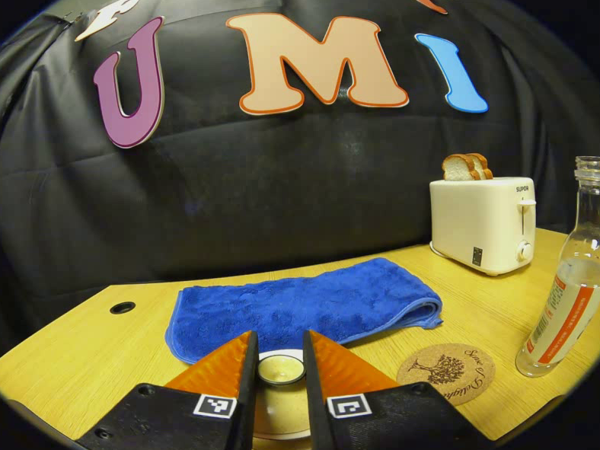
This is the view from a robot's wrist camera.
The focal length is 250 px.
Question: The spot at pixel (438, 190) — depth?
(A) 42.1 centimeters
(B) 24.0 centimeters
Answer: (A)

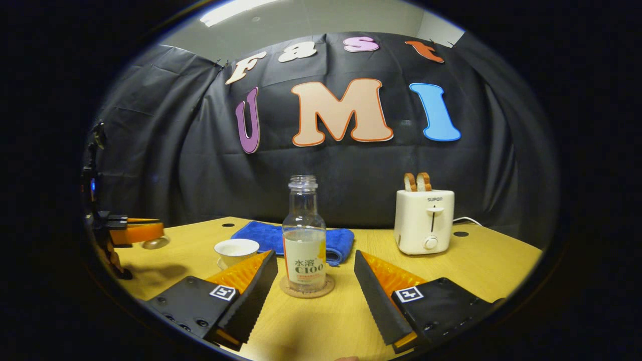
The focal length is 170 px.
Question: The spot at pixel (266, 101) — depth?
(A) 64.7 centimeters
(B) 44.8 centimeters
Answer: (A)

